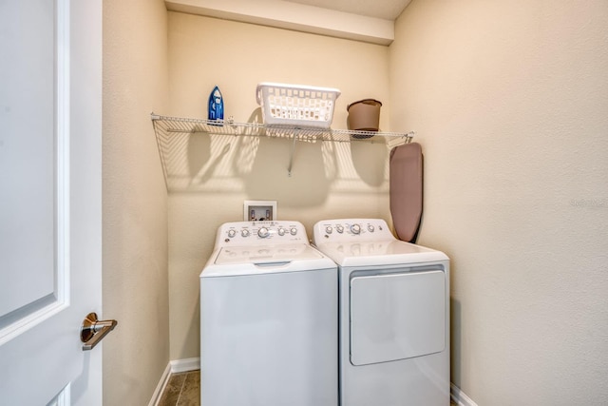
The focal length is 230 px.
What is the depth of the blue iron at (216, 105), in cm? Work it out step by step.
Edge pixels: (215, 85), (215, 121)
Physical size parallel to the image plane ~ 24.7 cm
Size in the image = 121 - 85 = 36 px
Distance = focal length * physical size / size in the image = 230 * 24.7 / 36 = 157.8 cm
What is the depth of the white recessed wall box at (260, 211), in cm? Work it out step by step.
Edge pixels: (243, 210), (277, 210)
Physical size parallel to the image plane ~ 26.3 cm
Size in the image = 277 - 243 = 34 px
Distance = focal length * physical size / size in the image = 230 * 26.3 / 34 = 177.9 cm
